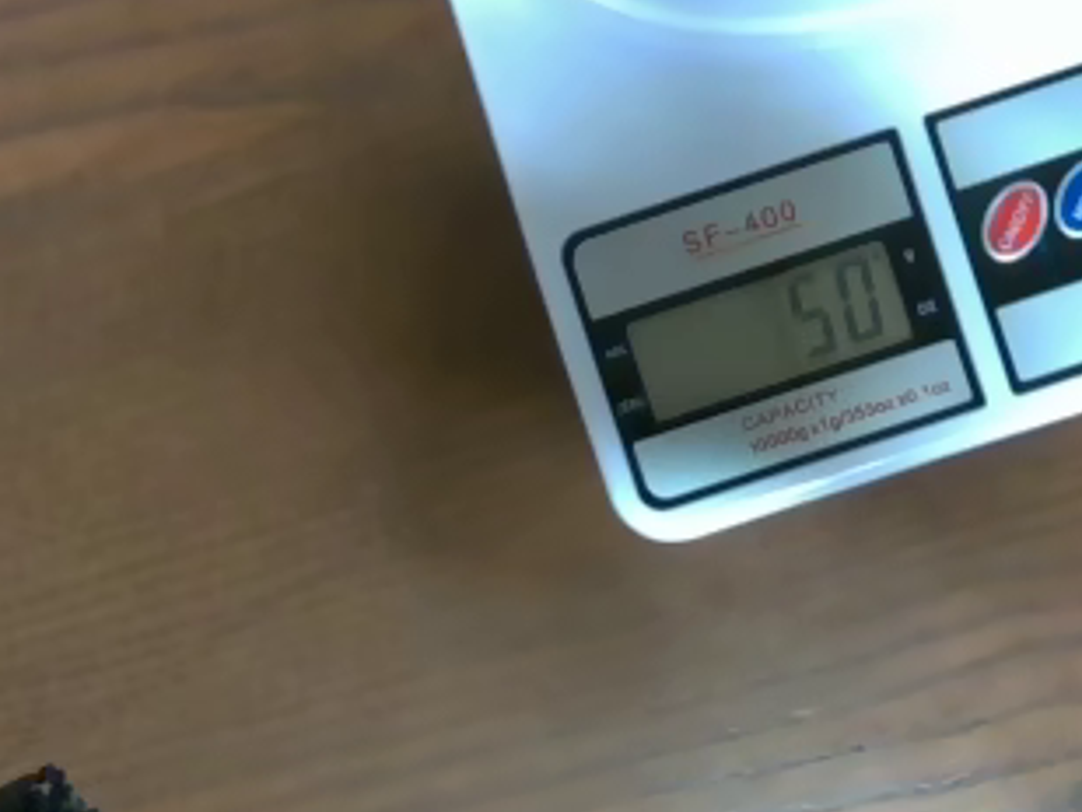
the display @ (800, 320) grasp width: 0.8 inches.
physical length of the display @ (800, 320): 2.0 inches.
